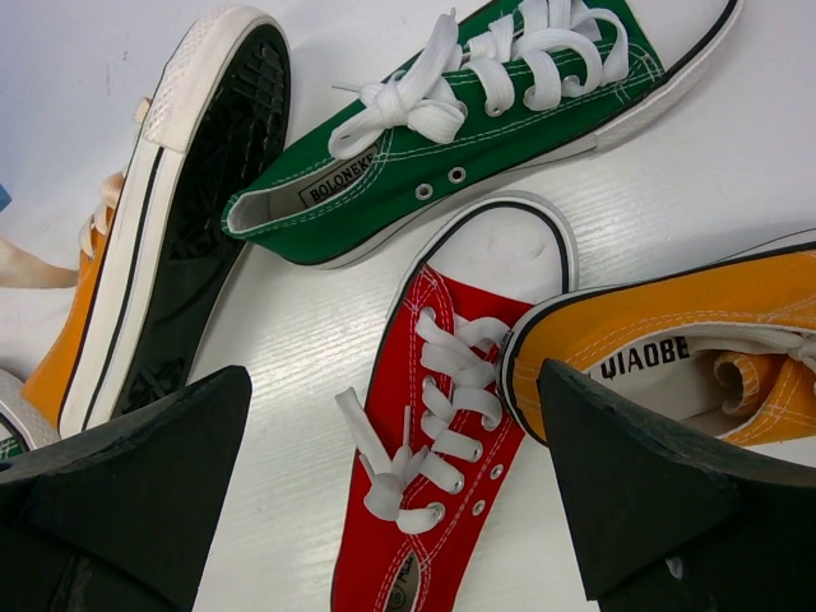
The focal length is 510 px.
If the image were flipped so that left becomes right, which side of the green sneaker at pixel [551, 82] would the orange shoe at pixel [157, 258] be on, left or right? Answer in JSON.
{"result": "right"}

After a vertical cut through the gripper's center, which piece, right or left, should I keep to get rid of the green sneaker at pixel [551, 82]? Answer in JSON.
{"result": "left"}

If the orange shoe at pixel [157, 258] were turned to face the red shoe at pixel [437, 440], would it be facing to the left or right in the photo? Answer in JSON.
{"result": "right"}

